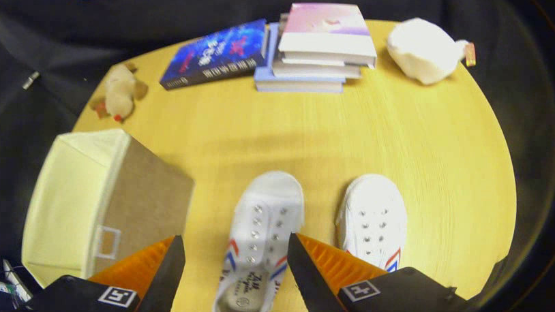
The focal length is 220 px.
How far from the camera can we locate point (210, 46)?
466mm

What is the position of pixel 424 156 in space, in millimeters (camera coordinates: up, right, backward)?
(-3, 237, -301)

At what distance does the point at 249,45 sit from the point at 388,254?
0.473 m

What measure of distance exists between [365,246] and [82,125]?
832 mm

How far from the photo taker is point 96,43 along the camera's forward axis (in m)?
0.574

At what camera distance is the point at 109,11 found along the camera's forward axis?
0.446 m

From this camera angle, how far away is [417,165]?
0.298 metres

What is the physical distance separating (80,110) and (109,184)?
40.84 inches

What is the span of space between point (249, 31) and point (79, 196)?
536 mm

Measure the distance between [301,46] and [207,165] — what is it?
11.12 inches

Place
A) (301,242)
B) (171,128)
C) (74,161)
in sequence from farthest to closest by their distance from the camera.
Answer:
1. (171,128)
2. (74,161)
3. (301,242)

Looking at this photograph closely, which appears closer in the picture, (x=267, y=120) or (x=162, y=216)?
(x=162, y=216)

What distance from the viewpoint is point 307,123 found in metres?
0.368

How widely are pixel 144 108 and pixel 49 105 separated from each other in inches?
29.38

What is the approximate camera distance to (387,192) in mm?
251

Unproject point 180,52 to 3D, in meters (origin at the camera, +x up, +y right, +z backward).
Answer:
(0.327, -0.254, -0.508)

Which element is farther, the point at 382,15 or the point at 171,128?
the point at 382,15

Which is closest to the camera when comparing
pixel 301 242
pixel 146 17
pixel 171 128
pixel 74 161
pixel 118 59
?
pixel 301 242

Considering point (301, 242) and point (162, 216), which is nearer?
point (301, 242)

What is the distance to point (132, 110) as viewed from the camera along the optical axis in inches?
19.22

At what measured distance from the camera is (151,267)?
0.293 ft

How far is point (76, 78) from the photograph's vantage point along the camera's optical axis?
0.685 m

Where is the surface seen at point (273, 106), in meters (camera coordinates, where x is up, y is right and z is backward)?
(0.103, -0.006, -0.400)
